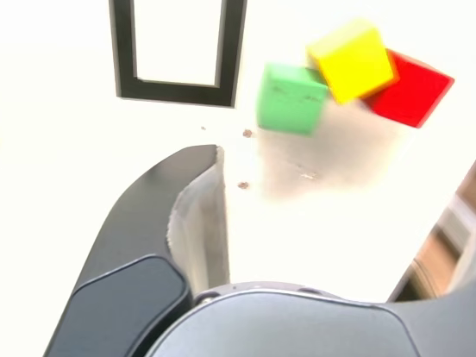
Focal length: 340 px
**Suppose a hand passes sideways just in front of the lens, blocking the green cube at (294,92) earlier than the red cube at (409,101). From which side, left or right, did it enter?
A. left
B. right**
A

**Suppose the green cube at (294,92) and the red cube at (409,101) switched positions. On which side of the red cube at (409,101) would the green cube at (294,92) then be, left or right?
A. right
B. left**
A

**Poking the yellow cube at (352,59) so it moves away from the image's vertical centre line: left or right side?
A. right
B. left**
B

